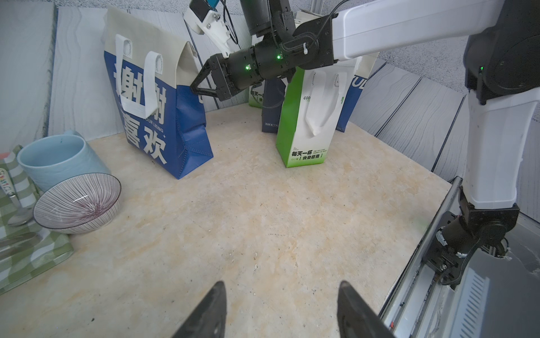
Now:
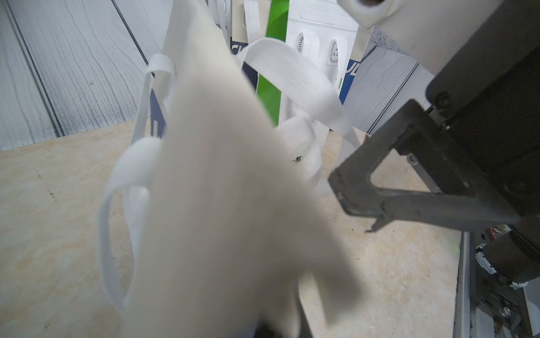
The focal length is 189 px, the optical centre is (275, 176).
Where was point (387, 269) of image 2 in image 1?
[364, 232]
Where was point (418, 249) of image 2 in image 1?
[392, 224]
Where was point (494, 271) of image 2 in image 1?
[446, 244]
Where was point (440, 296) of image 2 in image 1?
[400, 254]
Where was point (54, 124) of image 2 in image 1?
hidden
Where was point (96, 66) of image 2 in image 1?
hidden
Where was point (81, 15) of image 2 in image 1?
hidden
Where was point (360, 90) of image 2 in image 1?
[371, 99]
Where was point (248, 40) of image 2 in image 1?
hidden
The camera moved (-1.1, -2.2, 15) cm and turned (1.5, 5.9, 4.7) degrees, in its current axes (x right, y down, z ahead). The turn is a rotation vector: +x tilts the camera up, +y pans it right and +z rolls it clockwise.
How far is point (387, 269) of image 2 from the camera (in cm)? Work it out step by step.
Match in image 1: (364, 232)
Lens distortion: small, but non-square pixels can throw off triangulation
Depth by eye ≈ 30.5 cm
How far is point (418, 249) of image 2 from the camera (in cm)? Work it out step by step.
Match in image 1: (392, 224)
Lens distortion: small
With the camera's turn undone = (392, 224) rotated by (-1.5, -5.9, -4.7) degrees = (371, 218)
Disparity in x = 371 − 418 = -47 px
Pixels from centre = 371 − 275 = 96 px
Depth = (focal length × move right − pixels from centre × move ahead) / disparity = (189 × (-1.1) − 96 × 15) / (-47) = (-207.9 − 1440) / (-47) = -1647.9 / (-47) = 35.1 cm
